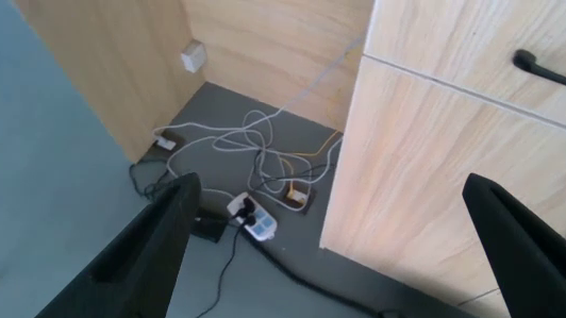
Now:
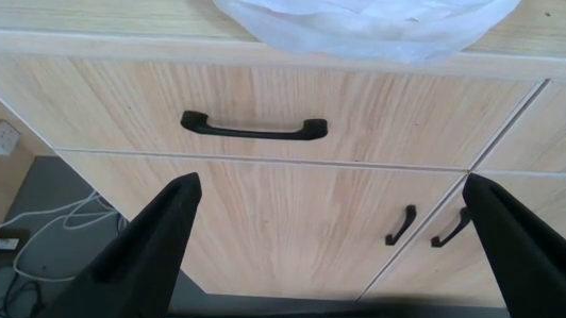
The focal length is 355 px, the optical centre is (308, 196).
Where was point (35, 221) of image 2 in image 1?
[191, 133]
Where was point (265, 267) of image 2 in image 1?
[408, 234]
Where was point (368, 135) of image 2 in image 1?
out of view
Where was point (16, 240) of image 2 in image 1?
[173, 143]
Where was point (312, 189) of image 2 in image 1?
[550, 162]
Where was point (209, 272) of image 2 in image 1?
[348, 222]
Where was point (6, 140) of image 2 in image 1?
[197, 60]
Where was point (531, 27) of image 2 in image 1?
out of view
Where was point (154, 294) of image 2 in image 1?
on the gripper
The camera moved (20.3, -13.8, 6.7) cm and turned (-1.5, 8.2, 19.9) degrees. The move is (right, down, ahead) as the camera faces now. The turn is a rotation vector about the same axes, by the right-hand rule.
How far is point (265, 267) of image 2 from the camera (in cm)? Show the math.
In image 1: (408, 234)
Lens distortion: small
Corrected for the turn = (408, 234) rotated by (1.5, -8.2, -19.9) degrees = (361, 197)
Parallax in x = 361 - 265 = 96 px
Pixels from centre = 361 - 308 = 53 px
Depth = (focal length * move right - pixels from centre * move ahead) / parallax = (355 * 20.3 - 53 * 6.7) / 96 = (7206.5 - 355.1) / 96 = 6851.4 / 96 = 71.4 cm
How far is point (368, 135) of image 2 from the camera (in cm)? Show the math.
In image 1: out of view, so can't triangulate
Depth: about 32.3 cm
